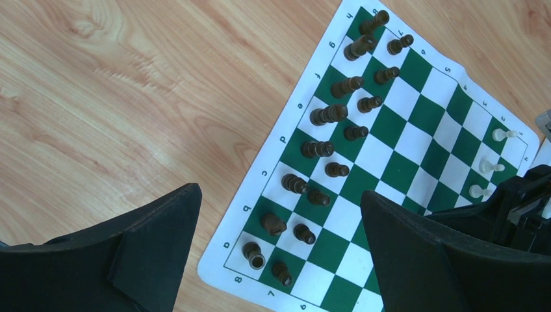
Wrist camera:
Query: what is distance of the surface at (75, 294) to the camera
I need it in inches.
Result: 2.4in
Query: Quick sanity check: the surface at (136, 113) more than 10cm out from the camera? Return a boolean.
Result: True
